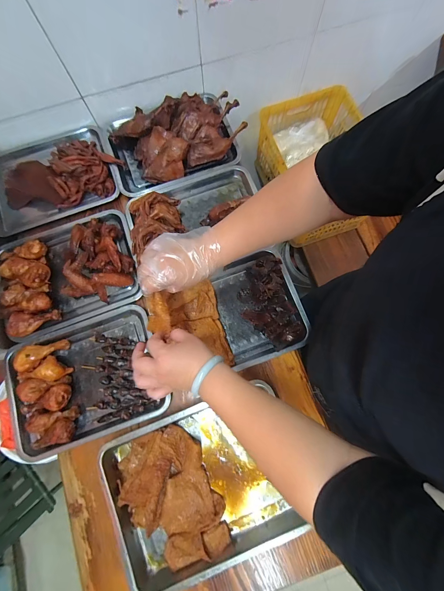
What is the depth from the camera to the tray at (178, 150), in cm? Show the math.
Opposite edges: (118, 168), (247, 123)
Physical size across the line of sight ≈ 38.2 cm
Apparent size = √((247 - 118)² + (168 - 123)²) = 137 px
Focal length ≈ 250 px
Distance from the camera = focal length · physical size / apparent size = 250 · 38.2 / 137 = 69.7 cm
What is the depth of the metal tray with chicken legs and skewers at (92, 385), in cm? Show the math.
Opposite edges: (17, 452), (169, 397)
Physical size across the line of sight ≈ 37.4 cm
Apparent size = √((169 - 17)² + (452 - 397)²) = 162 px
Distance from the camera = focal length · physical size / apparent size = 250 · 37.4 / 162 = 57.7 cm
